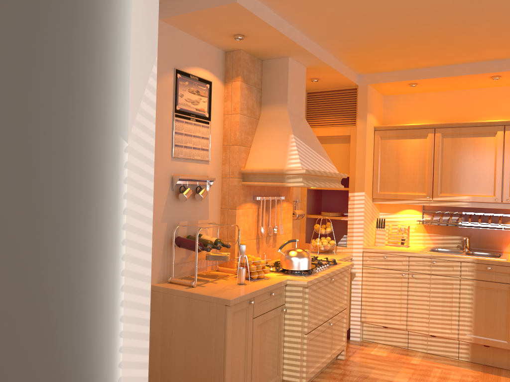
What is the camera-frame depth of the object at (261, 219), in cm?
367.9
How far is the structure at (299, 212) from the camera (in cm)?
455.5
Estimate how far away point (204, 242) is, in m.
3.03
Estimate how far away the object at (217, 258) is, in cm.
321.7
